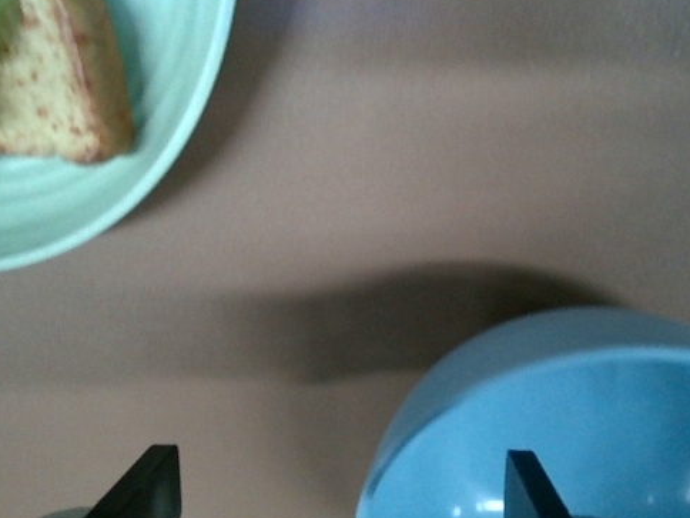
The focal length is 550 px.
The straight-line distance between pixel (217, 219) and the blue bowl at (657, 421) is 0.167 meters.
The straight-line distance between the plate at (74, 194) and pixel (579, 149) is 0.147 meters.
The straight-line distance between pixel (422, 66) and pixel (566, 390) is 0.120 meters.
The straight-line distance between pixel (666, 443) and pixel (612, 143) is 0.111 meters.
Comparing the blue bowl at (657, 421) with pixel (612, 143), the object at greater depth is the blue bowl at (657, 421).
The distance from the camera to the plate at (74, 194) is 0.166 meters.
